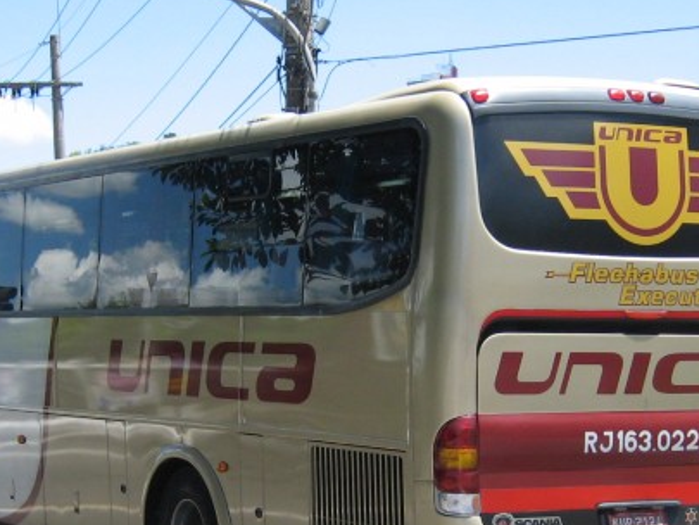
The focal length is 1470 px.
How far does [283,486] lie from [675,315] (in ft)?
8.99

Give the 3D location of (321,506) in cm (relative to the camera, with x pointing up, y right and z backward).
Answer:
(-154, -17, -924)

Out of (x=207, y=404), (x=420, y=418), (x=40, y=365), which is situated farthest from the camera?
(x=40, y=365)

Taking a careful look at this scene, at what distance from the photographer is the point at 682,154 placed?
9.21 metres

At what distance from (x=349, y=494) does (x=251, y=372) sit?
4.50 ft

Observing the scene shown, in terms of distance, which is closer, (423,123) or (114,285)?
(423,123)

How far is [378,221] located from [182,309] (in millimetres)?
2424

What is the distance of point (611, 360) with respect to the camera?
8910 mm

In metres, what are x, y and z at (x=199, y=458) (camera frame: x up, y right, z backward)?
(-1.42, -1.09, -10.59)

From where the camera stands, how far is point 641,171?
29.8ft

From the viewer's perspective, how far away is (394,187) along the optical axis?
892cm

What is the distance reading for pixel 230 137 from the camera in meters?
10.6

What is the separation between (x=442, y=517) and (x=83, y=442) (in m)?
4.79

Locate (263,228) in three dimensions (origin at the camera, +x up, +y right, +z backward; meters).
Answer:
(0.23, -0.59, -10.08)

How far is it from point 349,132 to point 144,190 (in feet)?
9.15

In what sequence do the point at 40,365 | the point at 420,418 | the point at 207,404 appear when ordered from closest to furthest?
the point at 420,418 < the point at 207,404 < the point at 40,365

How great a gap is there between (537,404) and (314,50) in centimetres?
1216

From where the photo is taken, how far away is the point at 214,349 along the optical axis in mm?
10441

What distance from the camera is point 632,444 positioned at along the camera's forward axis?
29.4 feet

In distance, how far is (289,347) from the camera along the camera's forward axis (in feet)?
31.6

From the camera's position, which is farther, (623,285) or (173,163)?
(173,163)

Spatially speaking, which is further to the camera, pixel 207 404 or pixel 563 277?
pixel 207 404

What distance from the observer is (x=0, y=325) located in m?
13.7
